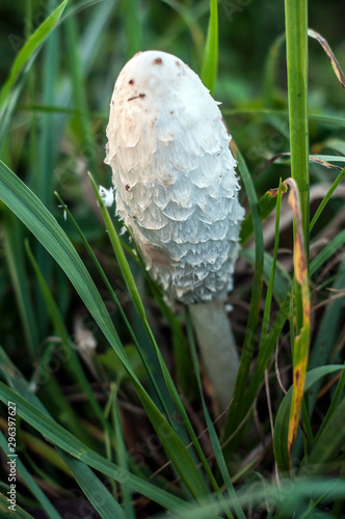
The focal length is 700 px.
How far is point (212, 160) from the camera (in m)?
0.25
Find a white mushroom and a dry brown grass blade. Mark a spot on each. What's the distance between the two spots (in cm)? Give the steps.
White mushroom: at (178, 194), depth ≈ 24.7 cm
Dry brown grass blade: at (306, 316), depth ≈ 23.3 cm
Offset across the image ≈ 5.9 cm
Depth offset = 24.7 − 23.3 = 1.4 cm
Total distance = √(offset across the image² + depth offset²) = √(5.9² + 1.4²) = 6.1 cm
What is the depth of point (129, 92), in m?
0.24
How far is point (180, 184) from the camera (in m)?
0.24
